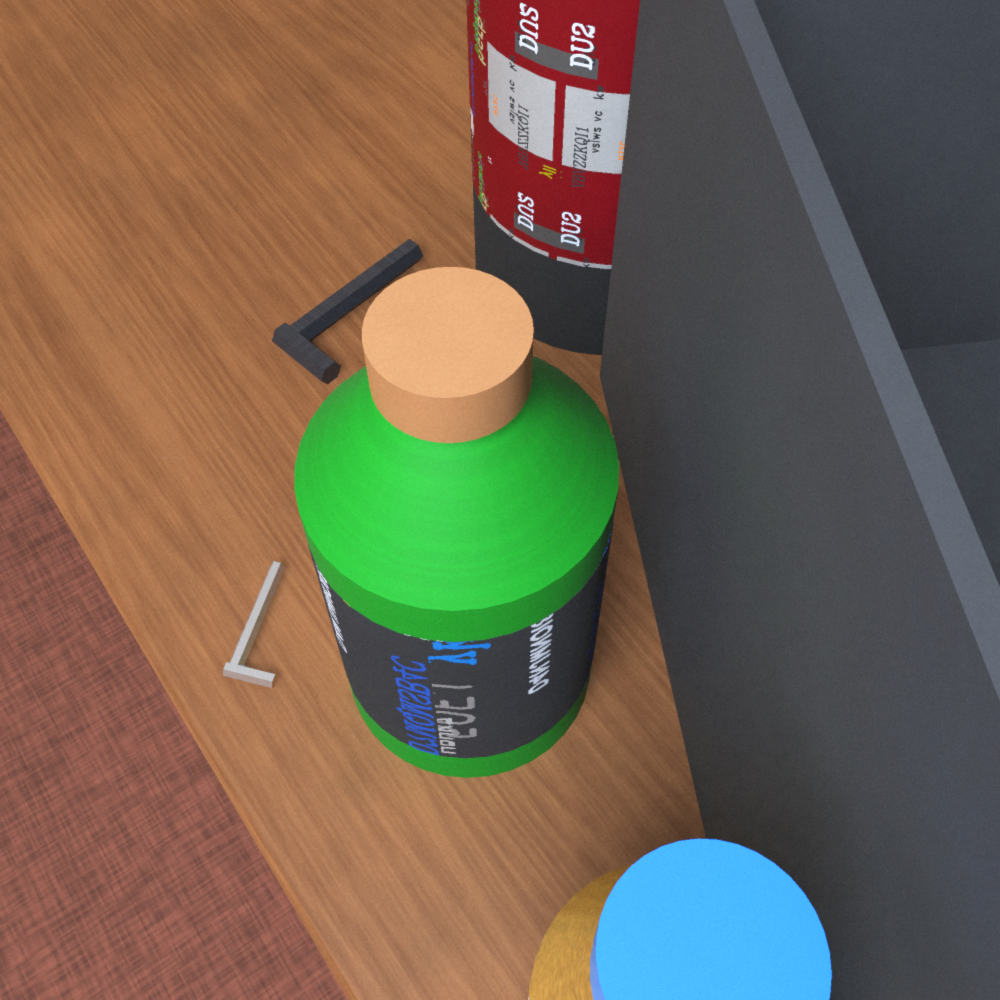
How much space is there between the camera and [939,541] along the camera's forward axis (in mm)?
137

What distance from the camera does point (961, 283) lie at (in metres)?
0.345

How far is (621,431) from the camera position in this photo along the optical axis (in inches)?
13.38

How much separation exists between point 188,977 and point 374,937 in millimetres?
708

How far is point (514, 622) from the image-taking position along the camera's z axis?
224 millimetres

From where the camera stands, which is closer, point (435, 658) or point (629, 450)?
point (435, 658)

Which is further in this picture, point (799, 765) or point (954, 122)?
point (954, 122)

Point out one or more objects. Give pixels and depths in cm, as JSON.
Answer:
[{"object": "hex key", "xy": [251, 632], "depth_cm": 31.5}]

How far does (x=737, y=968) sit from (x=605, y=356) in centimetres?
23.3

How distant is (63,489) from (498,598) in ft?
0.613

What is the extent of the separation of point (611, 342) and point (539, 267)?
0.109 feet

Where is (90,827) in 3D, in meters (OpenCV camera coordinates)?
(-0.346, 0.277, 0.957)

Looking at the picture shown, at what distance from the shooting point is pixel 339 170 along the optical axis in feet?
1.380

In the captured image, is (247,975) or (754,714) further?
(247,975)

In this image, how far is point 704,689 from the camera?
0.885 ft

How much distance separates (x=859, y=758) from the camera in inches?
6.76

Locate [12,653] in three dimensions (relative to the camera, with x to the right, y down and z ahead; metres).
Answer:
(-0.449, 0.141, 1.044)

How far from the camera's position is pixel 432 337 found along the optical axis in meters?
0.197
